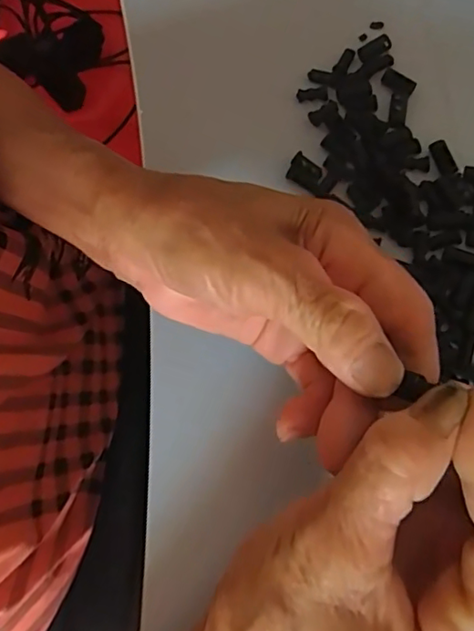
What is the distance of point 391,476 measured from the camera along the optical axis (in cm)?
15.8

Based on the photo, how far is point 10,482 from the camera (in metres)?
0.338

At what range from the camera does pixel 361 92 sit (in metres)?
0.277

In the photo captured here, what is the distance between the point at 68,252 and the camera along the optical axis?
0.383m

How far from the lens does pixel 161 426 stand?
0.890 feet

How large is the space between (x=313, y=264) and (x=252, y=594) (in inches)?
3.77

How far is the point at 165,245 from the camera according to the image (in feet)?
0.633

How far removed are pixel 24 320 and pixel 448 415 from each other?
24.6cm

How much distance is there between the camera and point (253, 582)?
0.180m

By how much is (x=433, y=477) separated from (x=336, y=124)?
0.601 ft

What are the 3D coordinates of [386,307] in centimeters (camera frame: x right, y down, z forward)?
(5.2, -0.4, 19.3)

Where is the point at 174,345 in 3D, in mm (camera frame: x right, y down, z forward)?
(-27, 10, 268)

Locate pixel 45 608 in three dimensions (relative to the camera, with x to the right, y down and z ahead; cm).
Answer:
(-10.9, 16.4, 38.9)

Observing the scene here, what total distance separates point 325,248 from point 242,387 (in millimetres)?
99

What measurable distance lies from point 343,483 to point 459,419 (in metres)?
0.037

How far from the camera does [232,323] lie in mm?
228

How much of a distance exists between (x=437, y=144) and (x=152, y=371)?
0.176 m

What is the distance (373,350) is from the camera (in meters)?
0.183
